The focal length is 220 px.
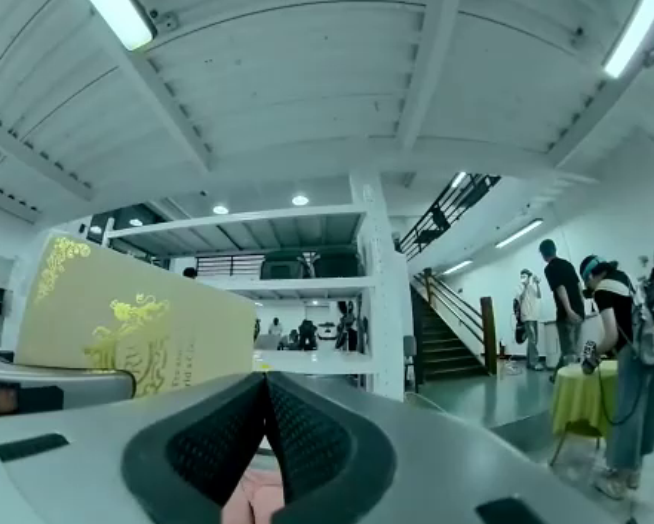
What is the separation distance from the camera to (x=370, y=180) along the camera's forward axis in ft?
6.294

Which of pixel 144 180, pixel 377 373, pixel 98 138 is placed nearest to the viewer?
pixel 377 373

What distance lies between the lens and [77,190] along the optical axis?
166.8 cm

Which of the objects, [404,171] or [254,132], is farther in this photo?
[404,171]

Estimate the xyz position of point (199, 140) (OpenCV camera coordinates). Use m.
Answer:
(-1.128, -1.156, 1.697)

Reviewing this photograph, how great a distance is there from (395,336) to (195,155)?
2.211 m

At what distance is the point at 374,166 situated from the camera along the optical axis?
199.3 centimetres

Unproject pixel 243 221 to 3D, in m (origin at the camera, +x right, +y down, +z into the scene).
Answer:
(-0.501, -0.251, 1.289)

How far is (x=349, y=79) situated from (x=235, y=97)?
88.1 centimetres

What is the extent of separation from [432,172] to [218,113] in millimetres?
2042

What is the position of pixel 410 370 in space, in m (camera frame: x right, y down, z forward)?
(1.283, 1.578, 3.167)

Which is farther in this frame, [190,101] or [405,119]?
[405,119]

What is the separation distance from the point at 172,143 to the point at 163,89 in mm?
646

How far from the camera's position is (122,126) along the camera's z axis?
4.267 feet

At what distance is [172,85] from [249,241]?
53.99 inches

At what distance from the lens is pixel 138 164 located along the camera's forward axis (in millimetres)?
1774

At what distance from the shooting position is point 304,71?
1.330 meters

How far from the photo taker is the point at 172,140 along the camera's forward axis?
164.2cm

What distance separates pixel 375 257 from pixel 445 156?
1586mm

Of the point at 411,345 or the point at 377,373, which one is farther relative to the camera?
the point at 411,345

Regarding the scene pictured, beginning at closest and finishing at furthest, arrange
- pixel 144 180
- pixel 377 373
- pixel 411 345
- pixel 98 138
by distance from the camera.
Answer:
pixel 377 373 < pixel 98 138 < pixel 144 180 < pixel 411 345

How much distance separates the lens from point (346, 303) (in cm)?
172.8

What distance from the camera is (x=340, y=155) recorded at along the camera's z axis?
204.1cm
